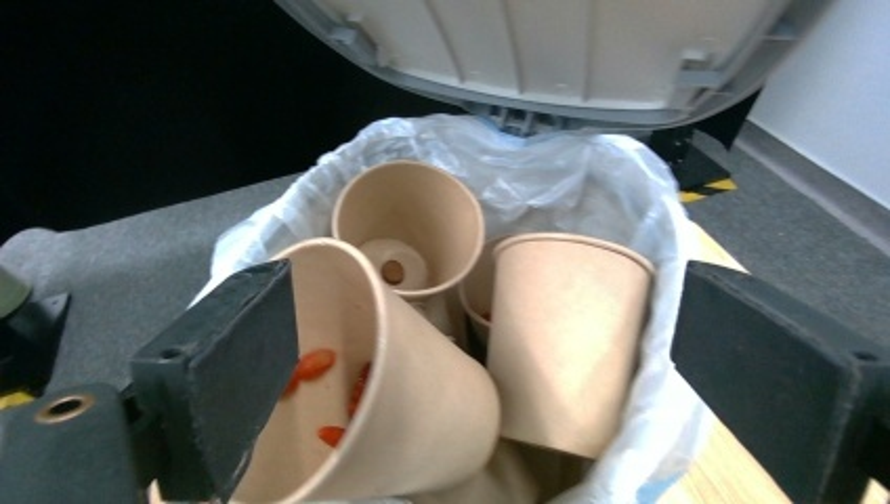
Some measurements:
1. The upright cup — depth?
~17.5cm
2. width of the upright cup?
~5.8cm
